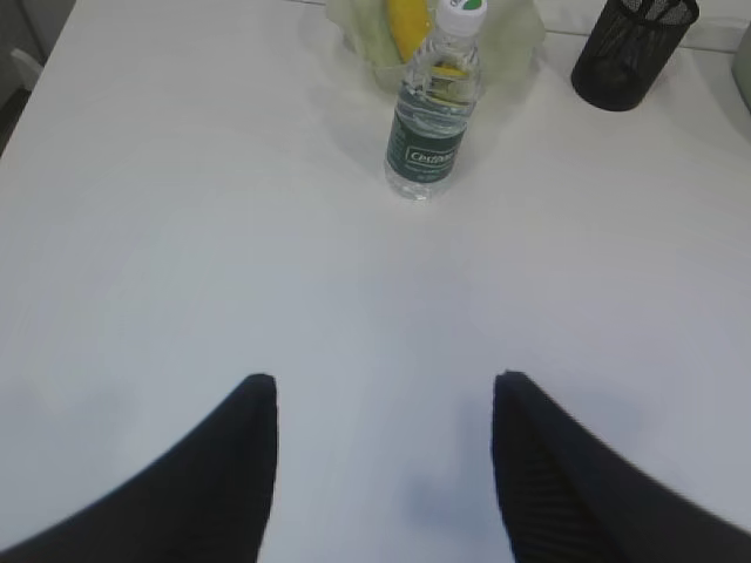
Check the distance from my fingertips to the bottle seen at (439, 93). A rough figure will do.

33 cm.

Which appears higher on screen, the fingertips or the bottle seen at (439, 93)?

The bottle seen at (439, 93).

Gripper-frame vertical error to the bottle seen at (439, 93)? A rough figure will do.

4 cm up.

